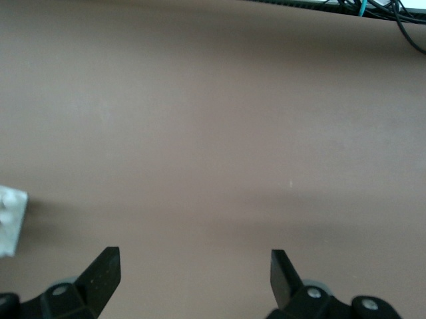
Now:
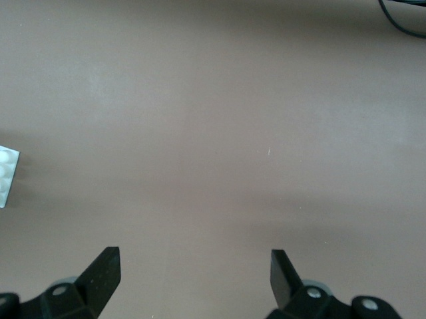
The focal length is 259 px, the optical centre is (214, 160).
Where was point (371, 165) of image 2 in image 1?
[398, 192]
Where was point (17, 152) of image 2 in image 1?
[26, 193]
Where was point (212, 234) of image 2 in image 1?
[234, 272]
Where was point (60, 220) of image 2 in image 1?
[73, 265]
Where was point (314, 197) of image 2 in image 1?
[340, 228]
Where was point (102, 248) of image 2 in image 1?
[118, 292]
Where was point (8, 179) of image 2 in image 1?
[18, 223]
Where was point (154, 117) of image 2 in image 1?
[169, 152]
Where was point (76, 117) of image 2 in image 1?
[87, 155]
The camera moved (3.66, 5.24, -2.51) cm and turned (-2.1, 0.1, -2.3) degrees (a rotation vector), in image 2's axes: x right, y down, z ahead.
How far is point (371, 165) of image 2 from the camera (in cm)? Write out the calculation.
In image 1: (398, 192)
Lens distortion: small
Corrected for the turn = (398, 192) rotated by (2.1, -0.1, 2.3) degrees = (395, 190)
Disparity in y = 190 - 165 = 25 px
Pixels from centre = 190 - 160 = 30 px
Depth = (focal length · move down - pixels from centre · move ahead) / disparity = (259 · 5.24 - 30 · (-2.51)) / 25 = (1357.16 - (-75.3)) / 25 = 1432.46 / 25 = 57.3 cm
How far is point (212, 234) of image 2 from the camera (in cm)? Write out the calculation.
In image 1: (234, 272)
Lens distortion: small
Corrected for the turn = (234, 272) rotated by (2.1, -0.1, 2.3) degrees = (229, 262)
Disparity in y = 262 - 234 = 28 px
Pixels from centre = 262 - 160 = 102 px
Depth = (focal length · move down - pixels from centre · move ahead) / disparity = (259 · 5.24 - 102 · (-2.51)) / 28 = (1357.16 - (-256.02)) / 28 = 1613.18 / 28 = 57.6 cm
